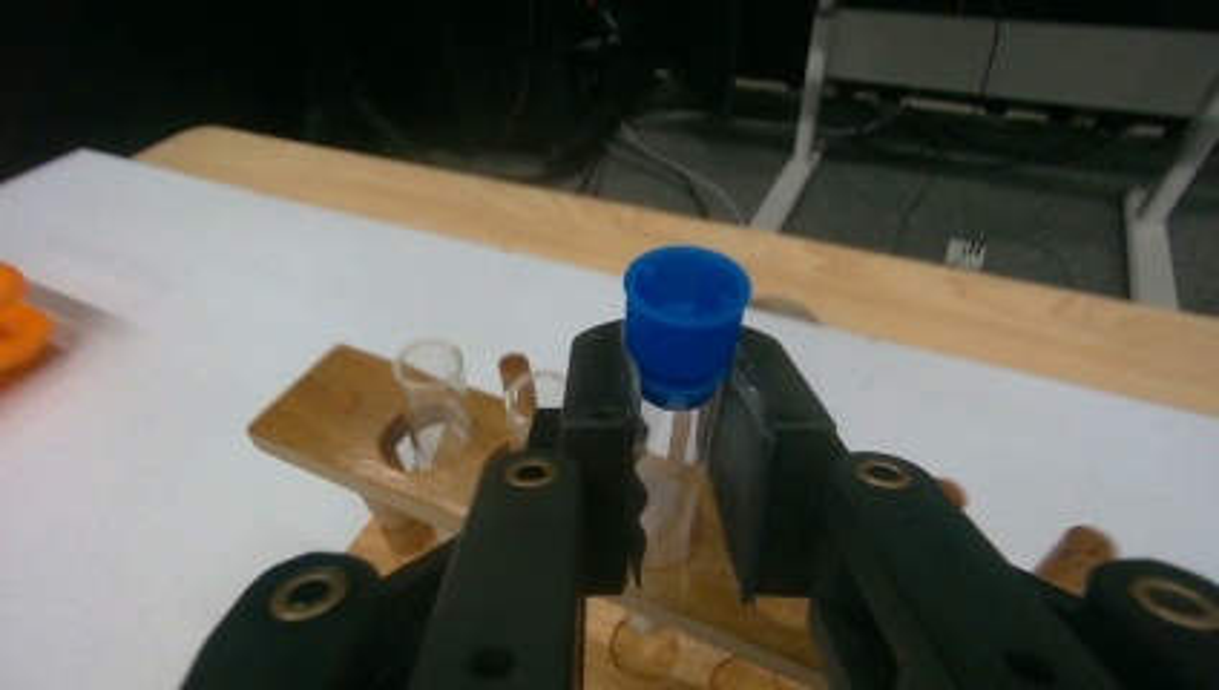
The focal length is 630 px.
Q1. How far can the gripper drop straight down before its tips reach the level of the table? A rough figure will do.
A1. about 5 in

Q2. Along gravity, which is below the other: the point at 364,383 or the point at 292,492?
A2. the point at 292,492

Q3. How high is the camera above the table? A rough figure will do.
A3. about 8 in

